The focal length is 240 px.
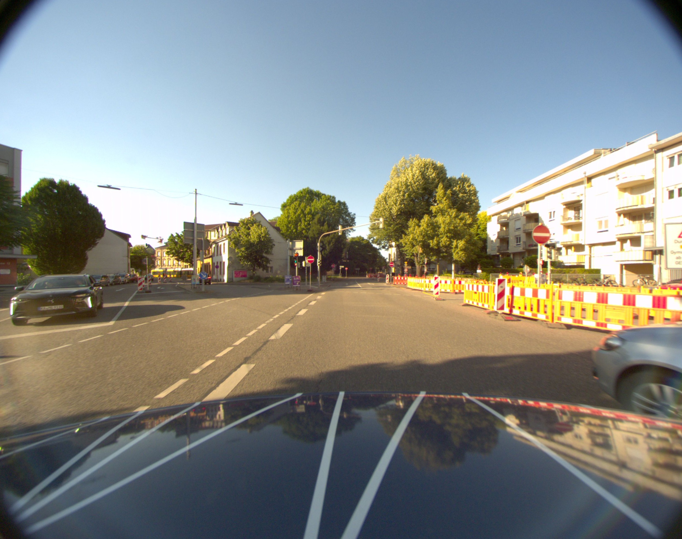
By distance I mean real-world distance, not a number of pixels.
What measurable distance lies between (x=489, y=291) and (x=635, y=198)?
90.7ft

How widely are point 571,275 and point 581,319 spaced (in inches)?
945

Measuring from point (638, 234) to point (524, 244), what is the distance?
15507 mm

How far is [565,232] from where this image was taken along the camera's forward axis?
3113cm

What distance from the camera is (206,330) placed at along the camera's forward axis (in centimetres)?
701

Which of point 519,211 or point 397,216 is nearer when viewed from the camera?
point 397,216

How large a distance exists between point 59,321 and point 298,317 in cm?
896

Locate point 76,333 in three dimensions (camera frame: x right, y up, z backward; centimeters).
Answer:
(-790, -181, -713)

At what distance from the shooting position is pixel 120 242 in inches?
1869

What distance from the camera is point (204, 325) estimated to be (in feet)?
25.0

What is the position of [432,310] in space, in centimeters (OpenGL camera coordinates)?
(373, -159, -989)

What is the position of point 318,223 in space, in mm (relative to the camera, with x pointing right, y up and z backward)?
(-4597, 9346, -45960)

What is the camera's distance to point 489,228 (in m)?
47.7

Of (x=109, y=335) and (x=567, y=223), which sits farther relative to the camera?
(x=567, y=223)

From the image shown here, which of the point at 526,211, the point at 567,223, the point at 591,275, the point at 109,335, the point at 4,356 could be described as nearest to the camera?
the point at 4,356

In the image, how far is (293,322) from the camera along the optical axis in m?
7.78

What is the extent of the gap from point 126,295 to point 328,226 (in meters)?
33.6

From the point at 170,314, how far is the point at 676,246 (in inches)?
729

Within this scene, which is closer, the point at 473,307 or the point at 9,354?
the point at 9,354

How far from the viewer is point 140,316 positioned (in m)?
9.63

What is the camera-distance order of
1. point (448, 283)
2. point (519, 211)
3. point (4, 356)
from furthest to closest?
point (519, 211) → point (448, 283) → point (4, 356)

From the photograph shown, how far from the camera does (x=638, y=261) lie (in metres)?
22.4

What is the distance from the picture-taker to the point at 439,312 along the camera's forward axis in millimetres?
9553
